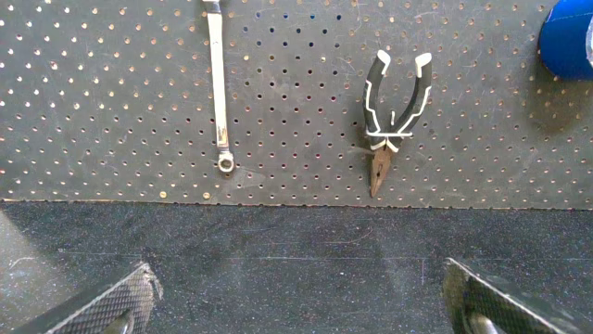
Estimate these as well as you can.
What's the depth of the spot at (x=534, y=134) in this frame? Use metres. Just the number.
0.347
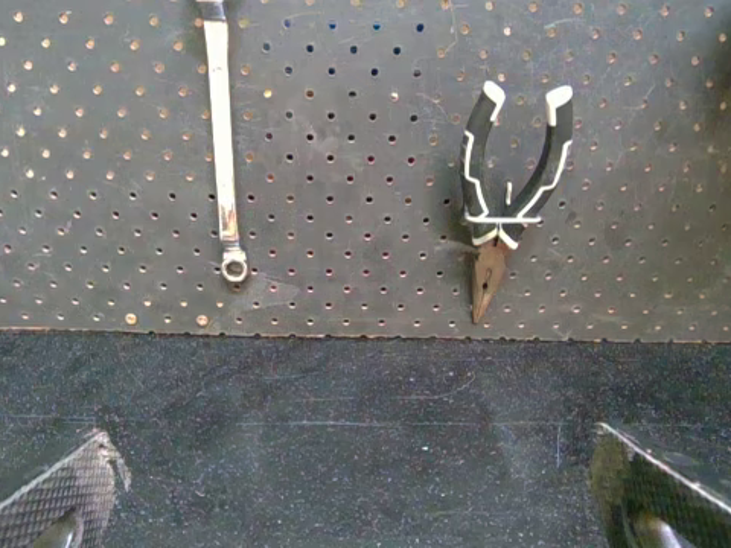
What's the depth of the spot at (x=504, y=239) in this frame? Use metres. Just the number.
0.303
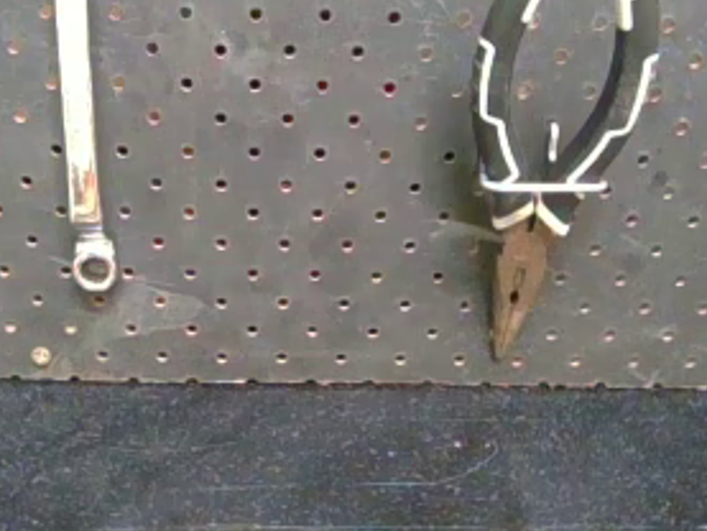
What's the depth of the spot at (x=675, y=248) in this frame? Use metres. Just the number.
0.371
